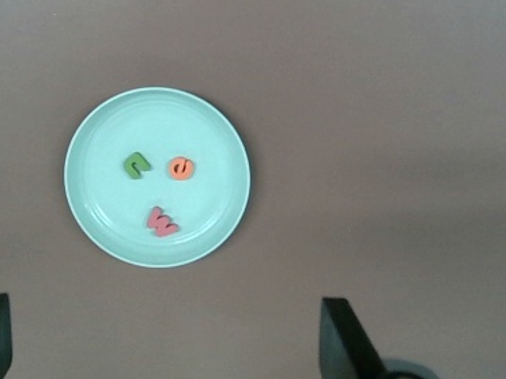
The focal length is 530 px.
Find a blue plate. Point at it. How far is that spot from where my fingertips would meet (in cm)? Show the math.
Where the fingertips would meet: at (169, 309), depth ≈ 16.4 cm
Blue plate: at (161, 122), depth ≈ 57.3 cm
Ahead = object depth - fingertip depth = 57.3 - 16.4 = 40.9 cm
Right of the fingertips ≈ -3.6 cm
Down from the fingertips ≈ -5.4 cm
Distance = √(ahead² + right² + down²) = √(40.9² + (-3.6)² + (-5.4)²) = 41.4 cm
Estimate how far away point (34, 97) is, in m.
0.581
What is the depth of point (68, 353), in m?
0.627
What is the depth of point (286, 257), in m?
0.598
